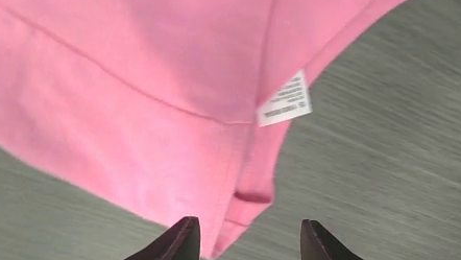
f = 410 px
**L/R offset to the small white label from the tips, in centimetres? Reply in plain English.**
Something like 2.2 centimetres right.

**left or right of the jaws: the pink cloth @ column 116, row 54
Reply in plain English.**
Left, that's it.

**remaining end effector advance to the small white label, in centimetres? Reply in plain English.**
Around 10.0 centimetres forward.

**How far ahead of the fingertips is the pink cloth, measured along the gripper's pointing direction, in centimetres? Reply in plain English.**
Close to 10.4 centimetres.

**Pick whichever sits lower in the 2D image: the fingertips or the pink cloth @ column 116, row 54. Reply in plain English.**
The fingertips are lower in the 2D image.

